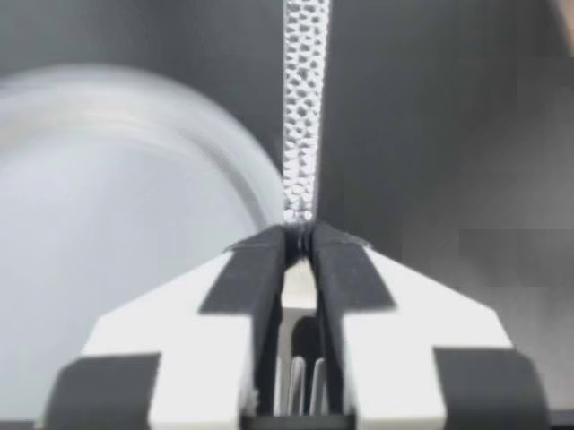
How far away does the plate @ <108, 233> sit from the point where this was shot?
around 338 millimetres
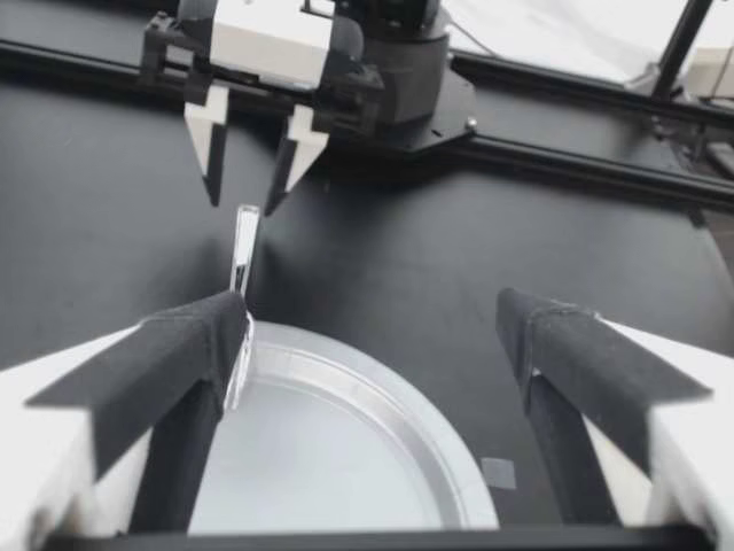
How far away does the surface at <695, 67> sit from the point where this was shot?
around 793 millimetres
